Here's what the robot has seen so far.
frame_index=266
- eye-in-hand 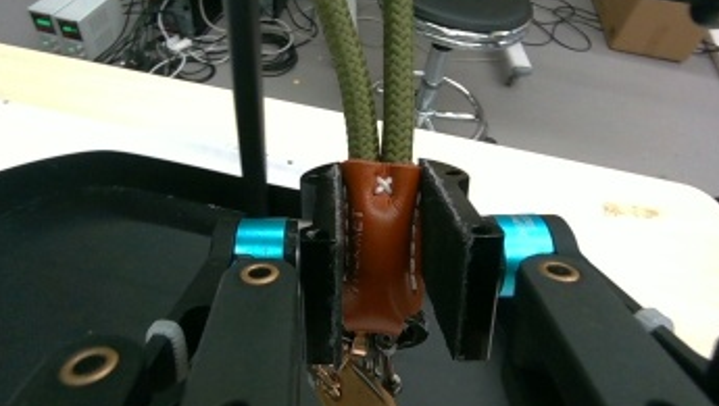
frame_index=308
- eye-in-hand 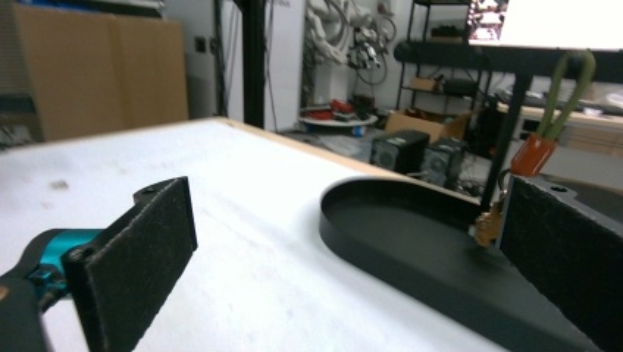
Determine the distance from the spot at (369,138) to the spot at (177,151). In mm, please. 2768 mm.
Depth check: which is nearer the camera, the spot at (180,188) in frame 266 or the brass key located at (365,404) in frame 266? The brass key located at (365,404) in frame 266.
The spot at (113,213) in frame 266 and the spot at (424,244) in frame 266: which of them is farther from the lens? The spot at (113,213) in frame 266.
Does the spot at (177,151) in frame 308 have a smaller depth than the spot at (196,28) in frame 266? Yes.
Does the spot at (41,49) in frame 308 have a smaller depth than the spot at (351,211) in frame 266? No.
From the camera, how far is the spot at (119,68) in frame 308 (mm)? 1728 mm.
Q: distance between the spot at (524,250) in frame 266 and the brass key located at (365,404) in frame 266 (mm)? 55 mm.
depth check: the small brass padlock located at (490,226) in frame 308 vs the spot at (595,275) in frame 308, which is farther The small brass padlock located at (490,226) in frame 308.
